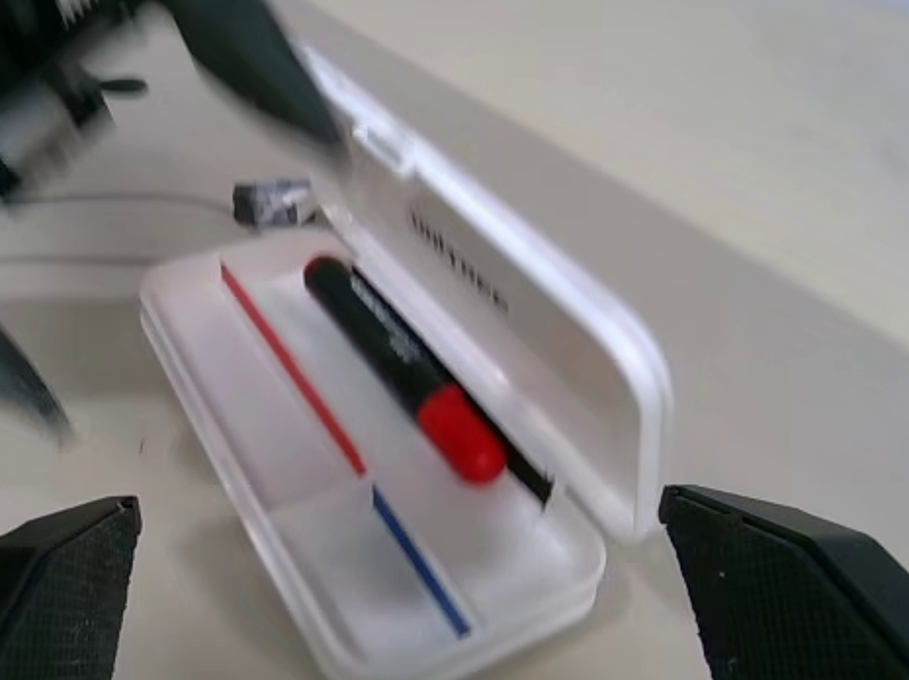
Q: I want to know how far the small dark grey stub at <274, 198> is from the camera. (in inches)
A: 13.4 inches from the camera.
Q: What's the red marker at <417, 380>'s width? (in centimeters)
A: I'd estimate 1.8 centimeters.
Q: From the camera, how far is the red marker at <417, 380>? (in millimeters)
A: Maybe 255 millimeters.
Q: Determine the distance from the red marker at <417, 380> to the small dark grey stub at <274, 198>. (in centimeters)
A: Straight line: 13.4 centimeters.
